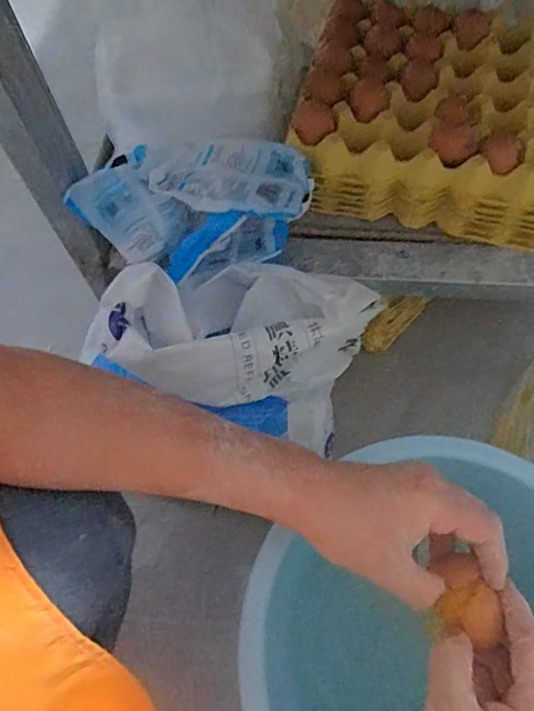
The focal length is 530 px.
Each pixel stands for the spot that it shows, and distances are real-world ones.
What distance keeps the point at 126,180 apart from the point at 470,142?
0.351 m

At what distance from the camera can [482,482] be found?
1.530 feet

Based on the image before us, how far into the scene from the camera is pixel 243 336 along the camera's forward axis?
516 mm

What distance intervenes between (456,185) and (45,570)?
49.0 cm

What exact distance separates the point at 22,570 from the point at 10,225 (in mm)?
852

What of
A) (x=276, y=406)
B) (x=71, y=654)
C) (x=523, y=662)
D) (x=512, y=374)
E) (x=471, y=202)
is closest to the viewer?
(x=523, y=662)

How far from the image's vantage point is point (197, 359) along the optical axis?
505 millimetres

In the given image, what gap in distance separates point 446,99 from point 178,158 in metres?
0.300

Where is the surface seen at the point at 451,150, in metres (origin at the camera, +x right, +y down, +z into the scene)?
(0.189, -0.209, 0.520)

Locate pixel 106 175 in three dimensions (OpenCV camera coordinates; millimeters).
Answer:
(-156, -176, 519)

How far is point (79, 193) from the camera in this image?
0.521 meters

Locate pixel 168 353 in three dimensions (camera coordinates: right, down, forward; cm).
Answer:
(-8.9, -0.3, 49.0)

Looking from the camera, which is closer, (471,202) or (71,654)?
(71,654)

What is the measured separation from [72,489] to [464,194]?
0.454 metres

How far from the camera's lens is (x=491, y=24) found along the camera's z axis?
61.8 centimetres

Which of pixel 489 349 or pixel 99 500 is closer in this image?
pixel 99 500

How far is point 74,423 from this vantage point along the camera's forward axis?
1.055ft

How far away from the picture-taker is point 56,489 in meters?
0.348

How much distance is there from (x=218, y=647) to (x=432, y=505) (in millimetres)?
452

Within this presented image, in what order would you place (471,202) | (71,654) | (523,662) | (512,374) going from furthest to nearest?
(512,374), (471,202), (71,654), (523,662)

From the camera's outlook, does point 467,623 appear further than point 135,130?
No

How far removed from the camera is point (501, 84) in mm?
575

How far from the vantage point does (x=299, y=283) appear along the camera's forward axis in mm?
546
